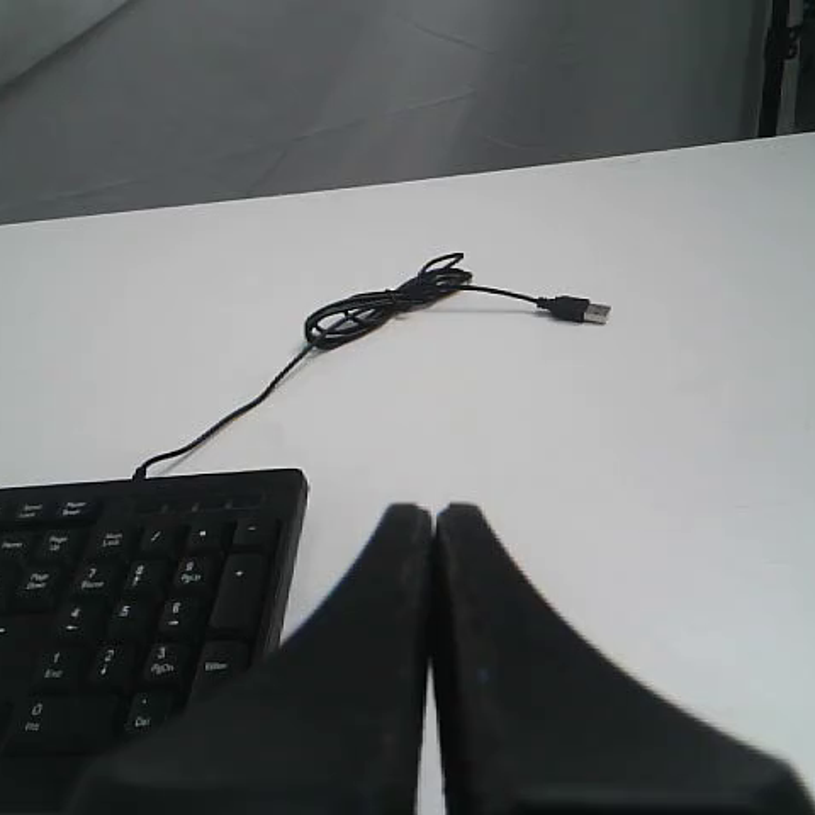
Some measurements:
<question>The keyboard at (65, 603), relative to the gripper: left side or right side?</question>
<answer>For the keyboard at (65, 603), it's left.</answer>
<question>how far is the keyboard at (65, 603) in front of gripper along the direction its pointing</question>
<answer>Approx. 167 mm.</answer>
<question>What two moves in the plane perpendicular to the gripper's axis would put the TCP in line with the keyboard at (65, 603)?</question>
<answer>Go 133 mm left and 118 mm down.</answer>
